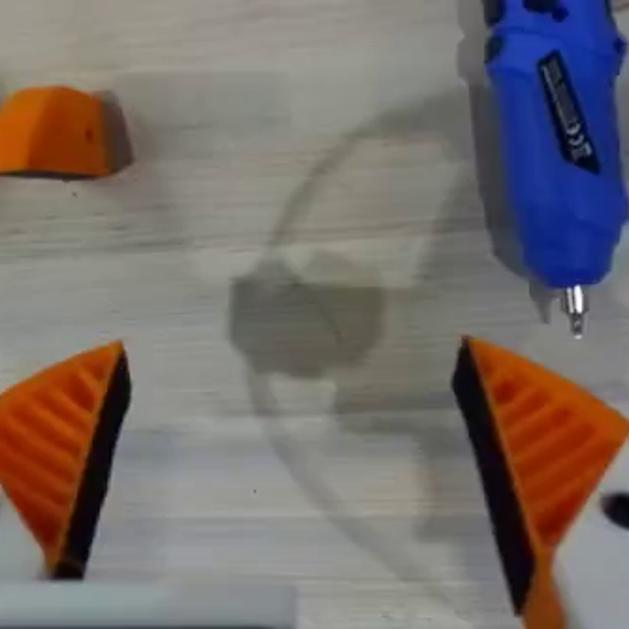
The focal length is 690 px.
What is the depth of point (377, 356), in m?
0.35
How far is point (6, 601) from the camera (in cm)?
10.0
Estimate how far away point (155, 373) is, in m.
0.36
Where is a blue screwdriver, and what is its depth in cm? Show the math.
Position in the image: (556, 44)
Endpoints: (507, 169), (620, 166)
Apparent size = sqrt((620 - 507)**2 + (169 - 166)**2) = 113 px
Actual size ~ 4.4 cm
Depth = focal length * actual size / apparent size = 690 * 4.4 / 113 = 26.9 cm
